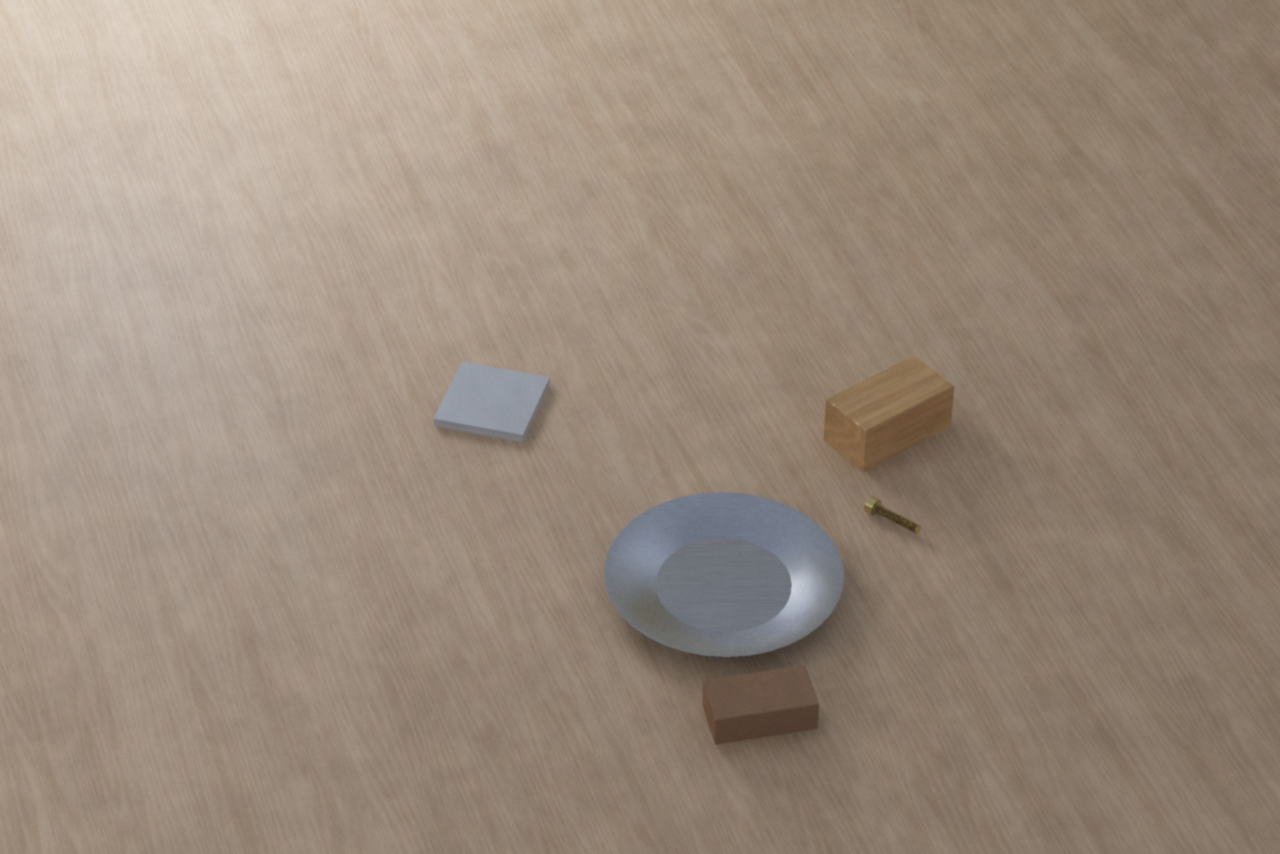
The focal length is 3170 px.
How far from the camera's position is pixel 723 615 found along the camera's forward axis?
256.9 cm

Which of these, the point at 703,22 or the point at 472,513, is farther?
the point at 703,22

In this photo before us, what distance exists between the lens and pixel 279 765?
2448mm

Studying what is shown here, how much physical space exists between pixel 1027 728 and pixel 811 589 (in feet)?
0.720

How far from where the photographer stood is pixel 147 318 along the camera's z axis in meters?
2.867

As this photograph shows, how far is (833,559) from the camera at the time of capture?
260.1cm

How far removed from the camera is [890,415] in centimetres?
269.2

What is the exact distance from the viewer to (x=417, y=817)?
240.7 centimetres

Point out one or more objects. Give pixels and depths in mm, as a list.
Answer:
- box (760, 704): 2459 mm
- bolt (891, 515): 2652 mm

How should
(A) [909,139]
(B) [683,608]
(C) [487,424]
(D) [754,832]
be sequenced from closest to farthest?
(D) [754,832], (B) [683,608], (C) [487,424], (A) [909,139]

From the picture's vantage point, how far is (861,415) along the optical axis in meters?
2.692

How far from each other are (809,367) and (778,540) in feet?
0.783

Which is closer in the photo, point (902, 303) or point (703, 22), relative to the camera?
point (902, 303)

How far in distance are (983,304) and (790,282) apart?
0.582 ft

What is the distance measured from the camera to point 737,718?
8.040 feet

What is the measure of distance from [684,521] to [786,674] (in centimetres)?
21.2

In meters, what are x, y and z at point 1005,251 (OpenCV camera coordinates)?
(0.339, -0.163, 2.944)

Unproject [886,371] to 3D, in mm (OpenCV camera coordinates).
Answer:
(213, -48, 2736)
